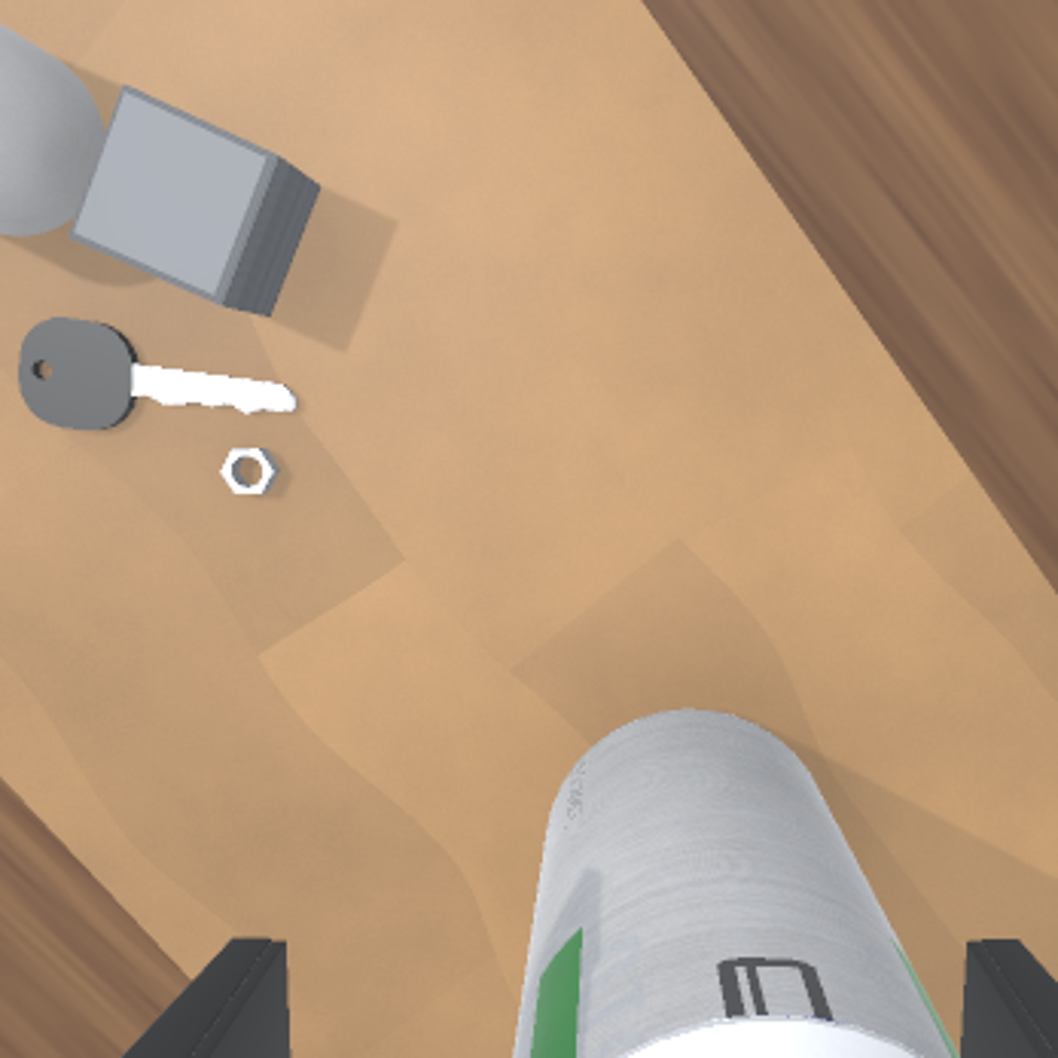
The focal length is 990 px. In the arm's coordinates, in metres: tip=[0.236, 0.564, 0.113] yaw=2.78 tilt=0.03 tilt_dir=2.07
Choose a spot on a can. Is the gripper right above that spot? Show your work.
Can: at (714, 934)
Spot straight below the gripper: (619, 693)
Error right in the picture ≈ 0.012 m
Error up in the picture ≈ -0.003 m
Picture right, in the arm's axes = (cos(yaw), sin(yaw)) = (cos(2.78), sin(2.78)) = (-0.935, 0.354)
Picture up, in the arm's axes = (-sin(yaw), cos(yaw)) = (-0.354, -0.935)
Move = error right * picture right + error up * picture up = 0.012 * (-0.935, 0.354) + (-0.003) * (-0.354, -0.935) = (-0.010, 0.007) m
Target = tip + move = (0.236, 0.564) + (-0.010, 0.007) = (0.226, 0.571) m
Length of the move = sqrt((-0.010)^2 + 0.007^2) = 0.012 m
Lined up (within 0.02 m)? 0.012 < 0.02, so yes
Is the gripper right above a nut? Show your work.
Nut: at (236, 471)
Spot straight below the gripper: (619, 693)
Error right in the picture ≈ -0.084 m
Error up in the picture ≈ 0.050 m
Picture right, in the arm's axes = (cos(yaw), sin(yaw)) = (cos(2.78), sin(2.78)) = (-0.935, 0.354)
Picture up, in the arm's axes = (-sin(yaw), cos(yaw)) = (-0.354, -0.935)
Move = error right * picture right + error up * picture up = -0.084 * (-0.935, 0.354) + 0.050 * (-0.354, -0.935) = (0.061, -0.076) m
Target = tip + move = (0.236, 0.564) + (0.061, -0.076) = (0.297, 0.488) m
Length of the move = sqrt(0.061^2 + (-0.076)^2) = 0.097 m
Lined up (within 0.02 m)? 0.097 >= 0.02, so no
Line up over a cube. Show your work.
Cube: at (193, 205)
Spot straight below the gripper: (619, 693)
Error right in the picture ≈ -0.079 m
Error up in the picture ≈ 0.101 m
Picture right, in the arm's axes = (cos(yaw), sin(yaw)) = (cos(2.78), sin(2.78)) = (-0.935, 0.354)
Picture up, in the arm's axes = (-sin(yaw), cos(yaw)) = (-0.354, -0.935)
Move = error right * picture right + error up * picture up = -0.079 * (-0.935, 0.354) + 0.101 * (-0.354, -0.935) = (0.038, -0.122) m
Target = tip + move = (0.236, 0.564) + (0.038, -0.122) = (0.274, 0.442) m
Length of the move = sqrt(0.038^2 + (-0.122)^2) = 0.128 m
Lined up before moving (within 0.02 m)? 0.128 >= 0.02, so no
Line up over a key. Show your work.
Key: at (114, 379)
Spot straight below the gripper: (619, 693)
Error right in the picture ≈ -0.108 m
Error up in the picture ≈ 0.069 m
Picture right, in the arm's axes = (cos(yaw), sin(yaw)) = (cos(2.78), sin(2.78)) = (-0.935, 0.354)
Picture up, in the arm's axes = (-sin(yaw), cos(yaw)) = (-0.354, -0.935)
Move = error right * picture right + error up * picture up = -0.108 * (-0.935, 0.354) + 0.069 * (-0.354, -0.935) = (0.077, -0.103) m
Target = tip + move = (0.236, 0.564) + (0.077, -0.103) = (0.313, 0.461) m
Length of the move = sqrt(0.077^2 + (-0.103)^2) = 0.129 m
Lined up before moving (within 0.02 m)? 0.129 >= 0.02, so no
